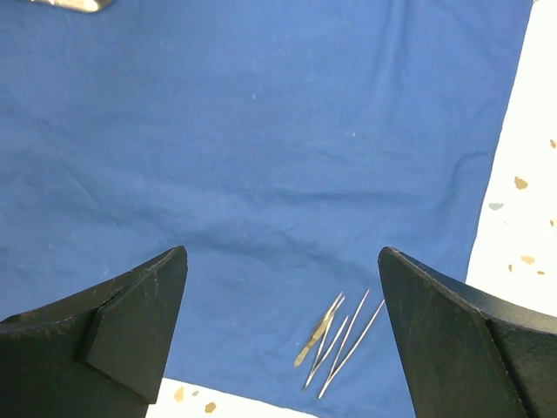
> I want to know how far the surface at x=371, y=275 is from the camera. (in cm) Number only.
38
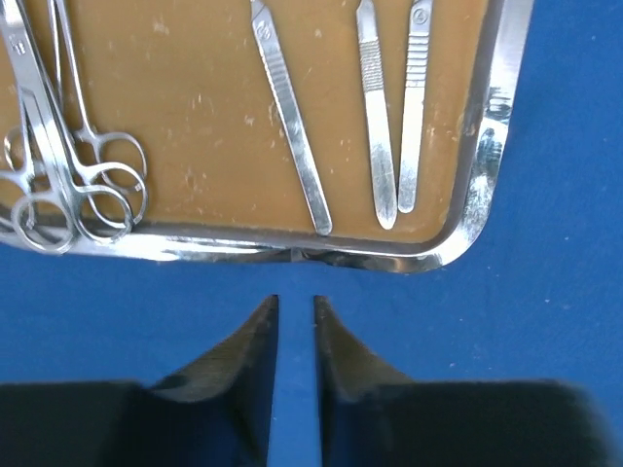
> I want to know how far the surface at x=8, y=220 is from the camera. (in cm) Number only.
18
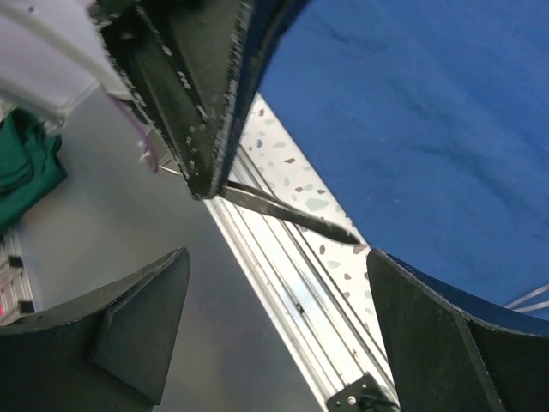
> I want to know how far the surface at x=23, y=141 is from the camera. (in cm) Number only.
72
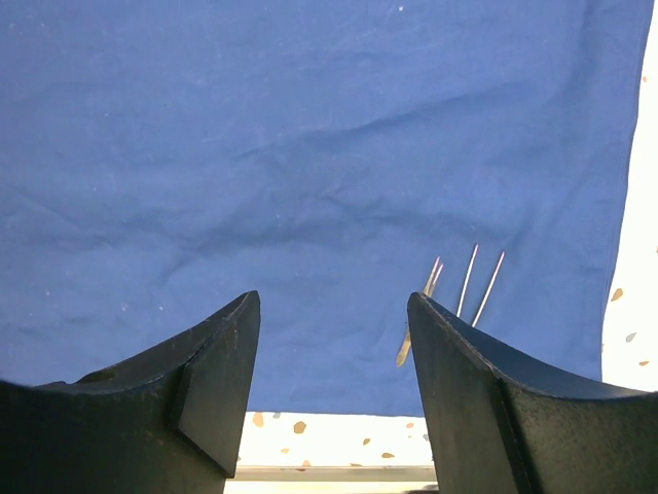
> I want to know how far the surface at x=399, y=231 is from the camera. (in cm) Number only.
31
